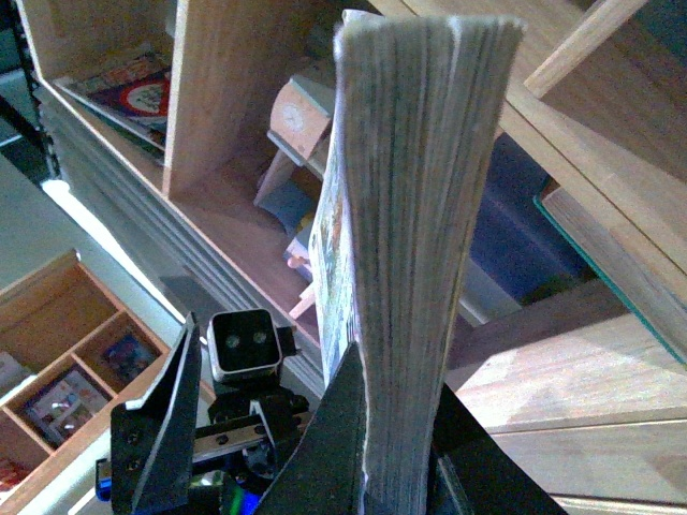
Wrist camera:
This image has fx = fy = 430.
Would the point at (608, 71) be more than 84cm from the camera in this shot? Yes or no?
Answer:
No
Straight-line distance, the white book seen at (419, 215) to the point at (236, 150), in centimeters?
Answer:
91.5cm
Farther one, the white book seen at (419, 215) or the wooden toy seen at (295, 119)?
Answer:
The wooden toy
What's the depth to the shelf board seen at (569, 366), in centimeters?
Answer:
60.5cm
Nearer to camera: the point at (498, 50), or the point at (236, 150)?
Answer:
The point at (498, 50)
I need to know which of the point at (315, 428) and the point at (198, 111) is farther from the camera.
Answer:
The point at (198, 111)
i need the depth for the point at (233, 172)
(Unit: centimeters)
Answer:
91.6cm
Give the depth of the point at (531, 363) relative to the camera. (Unit: centimeters)
Answer:
68.8cm
